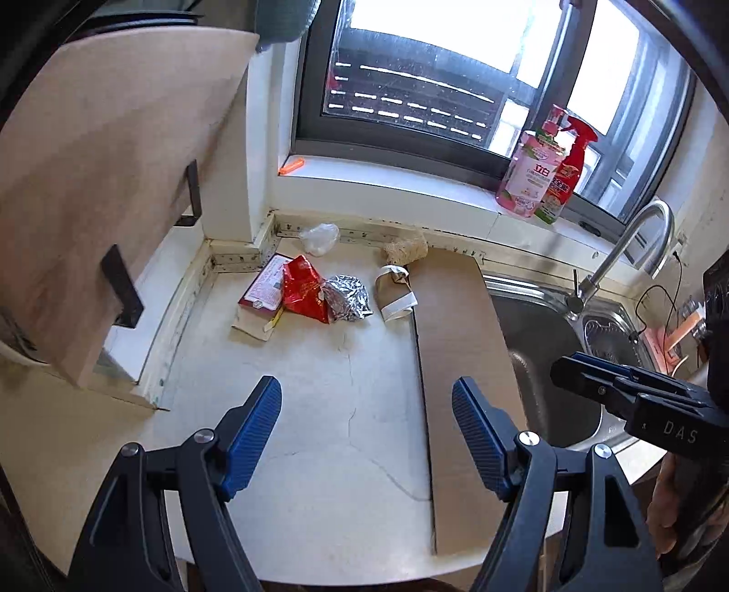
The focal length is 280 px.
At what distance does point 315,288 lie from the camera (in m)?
0.381

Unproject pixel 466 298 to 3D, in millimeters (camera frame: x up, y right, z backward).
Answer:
(18, 183, -474)

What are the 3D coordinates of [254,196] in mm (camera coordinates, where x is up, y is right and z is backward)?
(174, -168, -387)

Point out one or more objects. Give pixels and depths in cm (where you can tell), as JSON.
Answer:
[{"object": "silver foil ball", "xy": [349, 298], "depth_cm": 37.9}, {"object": "red crumpled wrapper", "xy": [303, 294], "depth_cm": 36.3}, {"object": "flat paper box", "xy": [260, 301], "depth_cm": 36.7}, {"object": "clear plastic wad", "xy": [319, 237]}, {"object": "brown paper roll", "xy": [394, 292], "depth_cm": 42.7}]

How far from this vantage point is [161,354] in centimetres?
28.5

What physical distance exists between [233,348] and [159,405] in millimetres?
132

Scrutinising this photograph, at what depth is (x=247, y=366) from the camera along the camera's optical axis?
33.5cm

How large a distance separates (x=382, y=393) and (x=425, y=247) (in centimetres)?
26.2

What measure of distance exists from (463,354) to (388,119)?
50.2 cm

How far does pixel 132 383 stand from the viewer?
9.43 inches

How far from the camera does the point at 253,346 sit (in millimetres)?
355

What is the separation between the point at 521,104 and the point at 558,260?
0.402m

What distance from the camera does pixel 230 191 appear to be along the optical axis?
34.9 centimetres

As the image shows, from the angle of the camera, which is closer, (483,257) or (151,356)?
(151,356)

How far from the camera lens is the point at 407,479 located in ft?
0.916

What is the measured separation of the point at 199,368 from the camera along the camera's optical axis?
0.318 meters

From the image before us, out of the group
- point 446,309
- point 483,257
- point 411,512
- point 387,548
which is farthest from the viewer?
point 483,257

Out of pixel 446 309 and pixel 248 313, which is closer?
pixel 248 313
